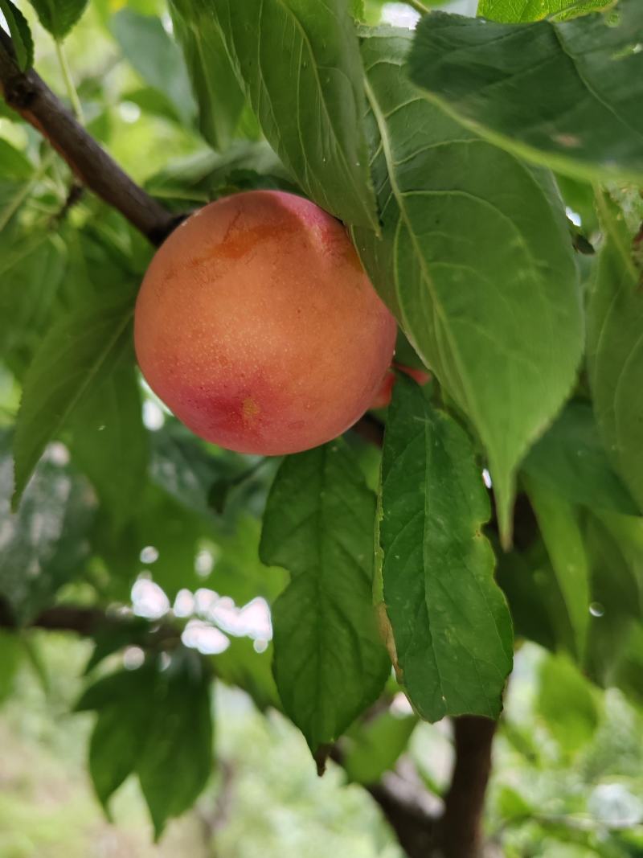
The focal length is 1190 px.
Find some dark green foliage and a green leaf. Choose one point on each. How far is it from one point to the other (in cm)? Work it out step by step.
Dark green foliage: at (440, 564), depth ≈ 23.7 cm
Green leaf: at (470, 265), depth ≈ 19.2 cm
Offset across the image ≈ 5.3 cm
Depth offset = 23.7 - 19.2 = 4.5 cm
Total distance = √(offset across the image² + depth offset²) = √(5.3² + 4.5²) = 7.0 cm
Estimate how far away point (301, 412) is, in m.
0.239
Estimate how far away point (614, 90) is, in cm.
17.3
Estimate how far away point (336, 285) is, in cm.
23.3
